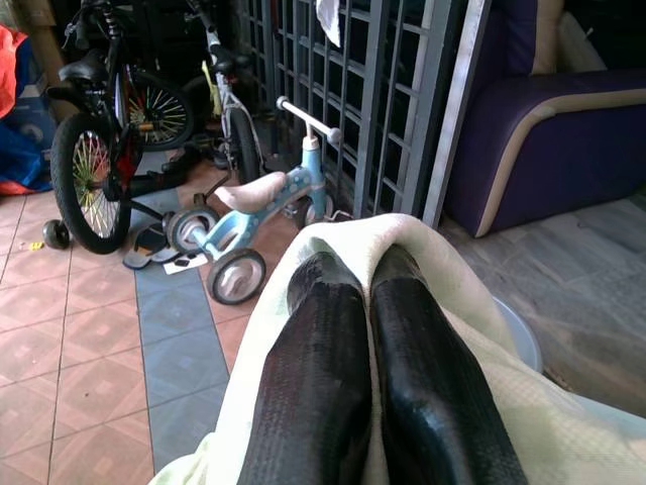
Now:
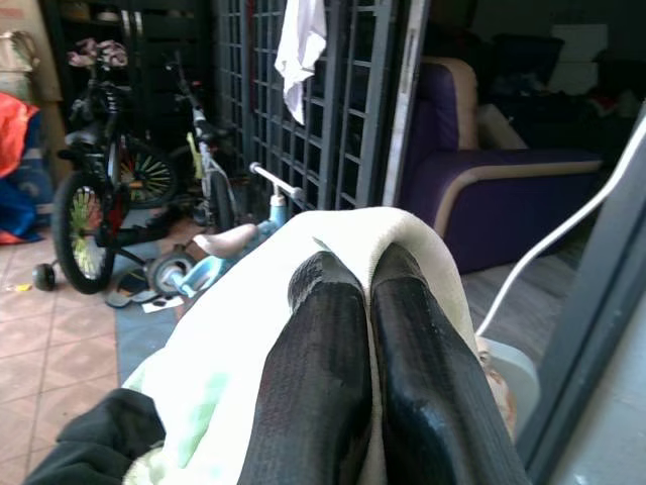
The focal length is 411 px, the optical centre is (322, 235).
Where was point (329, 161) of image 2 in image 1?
[374, 93]
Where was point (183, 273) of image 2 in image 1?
[205, 229]
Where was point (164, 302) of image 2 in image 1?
[186, 261]
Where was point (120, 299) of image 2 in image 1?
[139, 259]
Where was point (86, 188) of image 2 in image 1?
[89, 133]
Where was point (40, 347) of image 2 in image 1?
[57, 315]
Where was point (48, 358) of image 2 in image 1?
[66, 328]
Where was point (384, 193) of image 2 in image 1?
[441, 134]
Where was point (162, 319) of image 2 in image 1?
[185, 282]
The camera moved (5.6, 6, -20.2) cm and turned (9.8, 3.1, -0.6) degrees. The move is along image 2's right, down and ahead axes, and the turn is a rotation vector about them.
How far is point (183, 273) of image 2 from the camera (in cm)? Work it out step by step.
In image 1: (205, 229)
Lens distortion: small
With the camera's turn undone = (205, 229) rotated by (-9.8, -3.1, 0.6) degrees = (179, 299)
Parallax in y = 299 - 273 = 26 px
Pixels from centre = 299 - 235 = 64 px
Depth = (focal length * move down - pixels from centre * move ahead) / parallax = (411 * 6 - 64 * (-20.2)) / 26 = (2466 - (-1292.8)) / 26 = 3758.8 / 26 = 144.6 cm
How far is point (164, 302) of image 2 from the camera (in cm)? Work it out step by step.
In image 1: (186, 261)
Lens distortion: small
With the camera's turn undone = (186, 261) rotated by (-9.8, -3.1, 0.6) degrees = (156, 333)
Parallax in y = 333 - 302 = 31 px
Pixels from centre = 333 - 235 = 98 px
Depth = (focal length * move down - pixels from centre * move ahead) / parallax = (411 * 6 - 98 * (-20.2)) / 31 = (2466 - (-1979.6)) / 31 = 4445.6 / 31 = 143.4 cm
